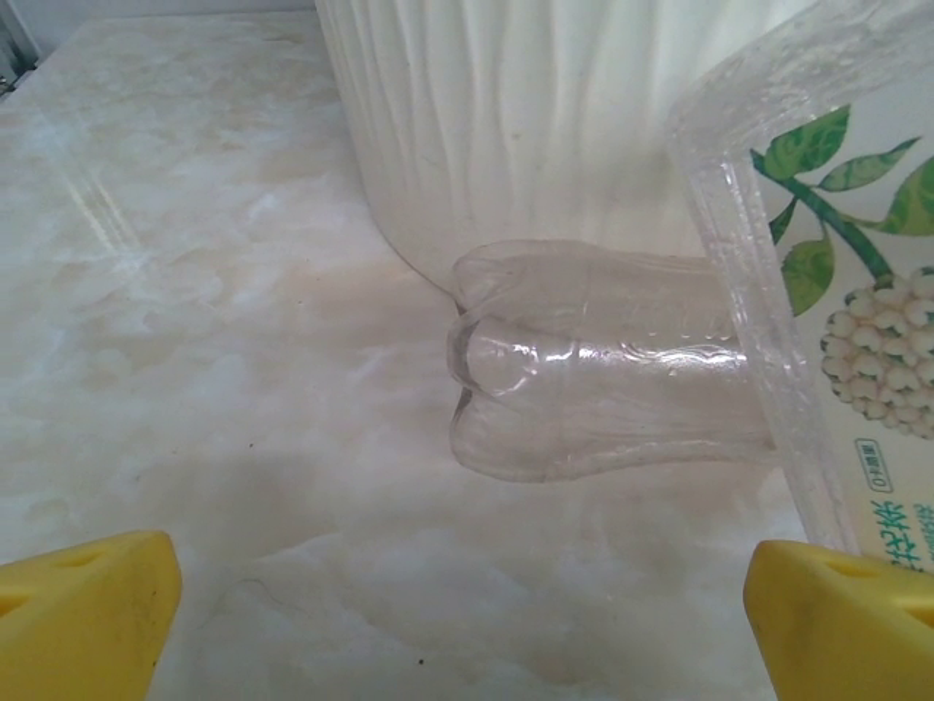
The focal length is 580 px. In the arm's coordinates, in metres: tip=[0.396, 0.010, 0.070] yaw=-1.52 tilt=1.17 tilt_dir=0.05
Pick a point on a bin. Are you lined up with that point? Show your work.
Bin: pixel (511, 119)
Going straight down, the gripper lands at: (462, 655)
Error right in the image ≈ 0.011 m
Error up in the image ≈ 0.092 m
Image right, in the arm's axes = (cos(yaw), sin(yaw)) = (cos(-1.52), sin(-1.52)) = (0.051, -0.999)
Image up, in the arm's axes = (-sin(yaw), cos(yaw)) = (0.999, 0.051)
Move = error right * image right + error up * image up = 0.011 * (0.051, -0.999) + 0.092 * (0.999, 0.051) = (0.092, -0.006) m
New position = tip + move = (0.396, 0.010) + (0.092, -0.006) = (0.488, 0.004) m
Length of the move = sqrt(0.092^2 + (-0.006)^2) = 0.092 m
Lined up (within 0.02 m)? 0.092 >= 0.02, so no
